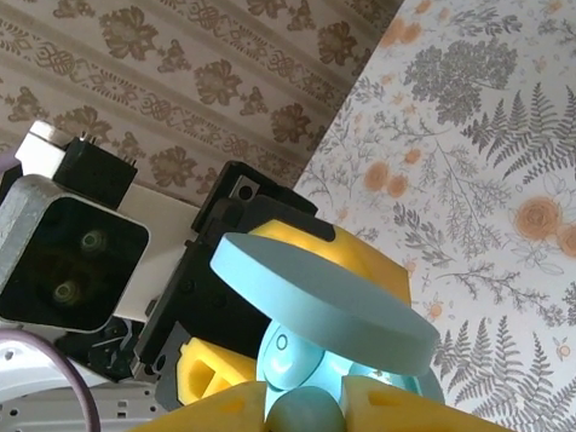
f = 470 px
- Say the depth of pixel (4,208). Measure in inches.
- The depth is 5.6 inches.
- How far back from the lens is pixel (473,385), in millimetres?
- It's roughly 415 millimetres from the lens.
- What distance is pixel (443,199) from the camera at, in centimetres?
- Around 50.4 centimetres.
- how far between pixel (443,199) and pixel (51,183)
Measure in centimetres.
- 43.2 centimetres
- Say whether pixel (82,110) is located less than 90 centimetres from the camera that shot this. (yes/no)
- yes
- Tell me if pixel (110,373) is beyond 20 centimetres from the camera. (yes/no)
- yes
